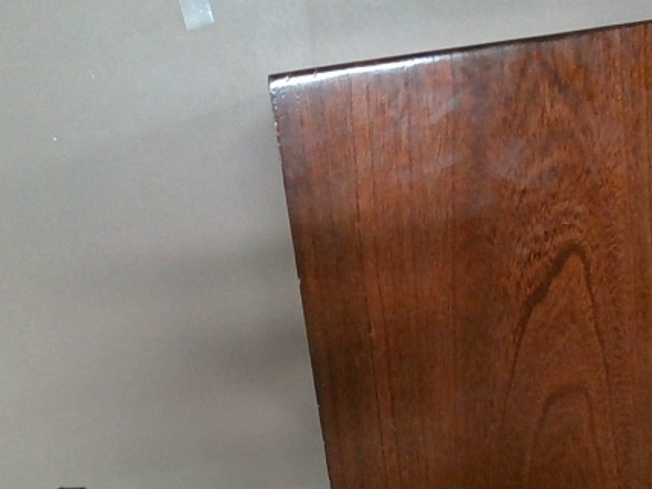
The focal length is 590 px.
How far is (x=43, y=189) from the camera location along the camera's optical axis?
0.52 meters

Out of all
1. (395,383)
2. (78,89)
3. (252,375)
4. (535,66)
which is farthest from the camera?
(252,375)

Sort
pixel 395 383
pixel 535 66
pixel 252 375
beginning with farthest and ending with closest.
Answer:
pixel 252 375, pixel 395 383, pixel 535 66

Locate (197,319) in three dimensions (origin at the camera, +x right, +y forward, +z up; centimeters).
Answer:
(-12.2, 55.0, -7.1)

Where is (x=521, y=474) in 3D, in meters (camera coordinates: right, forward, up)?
(0.123, 0.368, -0.145)

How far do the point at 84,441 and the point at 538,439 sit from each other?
0.43 meters

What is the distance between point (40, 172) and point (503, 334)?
41.0 centimetres

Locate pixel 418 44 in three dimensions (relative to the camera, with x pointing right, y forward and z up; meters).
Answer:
(0.077, 0.513, 0.168)

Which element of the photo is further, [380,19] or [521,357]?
[380,19]

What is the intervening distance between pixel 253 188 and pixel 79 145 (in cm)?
15.6

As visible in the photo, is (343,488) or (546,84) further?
(343,488)

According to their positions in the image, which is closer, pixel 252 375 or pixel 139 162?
pixel 139 162

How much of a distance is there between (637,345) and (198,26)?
0.41 m

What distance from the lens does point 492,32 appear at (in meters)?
0.51

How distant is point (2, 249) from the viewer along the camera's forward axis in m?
0.53

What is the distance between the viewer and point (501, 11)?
511 mm

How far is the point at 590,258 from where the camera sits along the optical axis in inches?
13.46

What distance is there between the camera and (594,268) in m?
0.34

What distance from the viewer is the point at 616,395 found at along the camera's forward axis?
361 mm

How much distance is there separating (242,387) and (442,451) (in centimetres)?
25.6

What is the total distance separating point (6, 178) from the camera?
51.4cm

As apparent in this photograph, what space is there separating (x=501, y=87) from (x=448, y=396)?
0.18 m

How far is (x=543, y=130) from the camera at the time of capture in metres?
0.33
